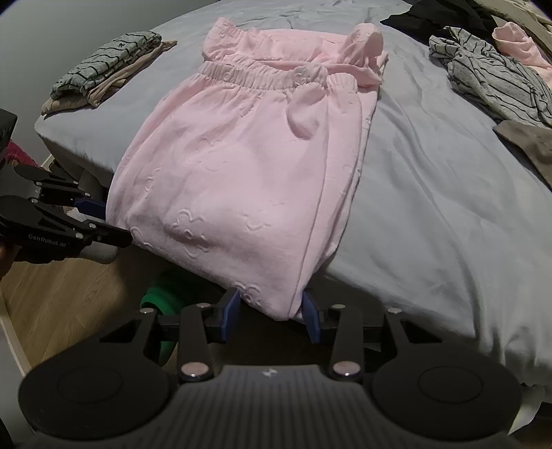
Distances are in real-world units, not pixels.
| straight-line distance point (433,94) to point (135,236) | 407mm. |
| nearer of point (103,88) and point (135,236) | Point (135,236). |
| point (141,340) distance from point (444,267) | 197mm. |
| depth of point (433,94) | 273mm. |
| depth reading for point (141,340) | 64mm. |
| point (238,280) camera range | 177mm. |
| viewer distance to point (407,216) | 187mm. |
